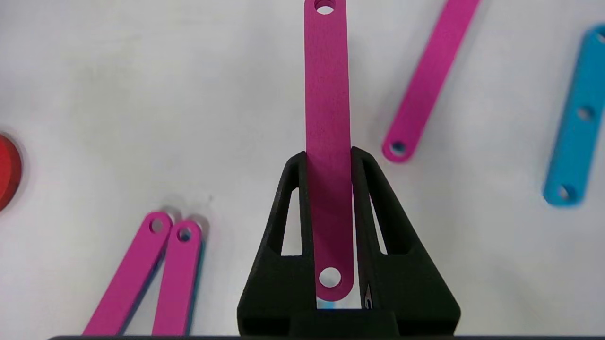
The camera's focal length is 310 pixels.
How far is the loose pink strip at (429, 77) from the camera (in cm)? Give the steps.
Actual size ≈ 1.8 cm
Edges: (414, 71), (442, 83)
Size in pixels = √((442 − 414)² + (83 − 71)²) = 30 px
Distance = focal length × actual size / size in pixels = 310 × 1.8 / 30 = 18.6 cm
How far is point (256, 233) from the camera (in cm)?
19.5
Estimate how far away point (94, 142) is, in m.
0.220
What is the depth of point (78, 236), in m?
0.210
